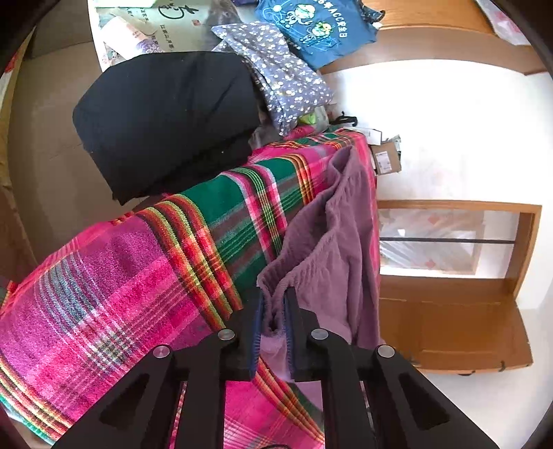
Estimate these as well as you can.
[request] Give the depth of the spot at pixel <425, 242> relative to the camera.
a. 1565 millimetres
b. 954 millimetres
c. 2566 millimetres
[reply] a.
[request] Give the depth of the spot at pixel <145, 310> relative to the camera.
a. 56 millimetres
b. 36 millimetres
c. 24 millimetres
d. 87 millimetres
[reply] d.
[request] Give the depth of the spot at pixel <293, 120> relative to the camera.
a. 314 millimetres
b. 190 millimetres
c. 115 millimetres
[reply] a.
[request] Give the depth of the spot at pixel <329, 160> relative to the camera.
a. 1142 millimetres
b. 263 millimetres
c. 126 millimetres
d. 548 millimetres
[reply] b.
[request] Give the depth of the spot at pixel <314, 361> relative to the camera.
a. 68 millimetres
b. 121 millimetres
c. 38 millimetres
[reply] a.
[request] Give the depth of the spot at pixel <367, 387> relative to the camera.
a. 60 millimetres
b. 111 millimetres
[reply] a.
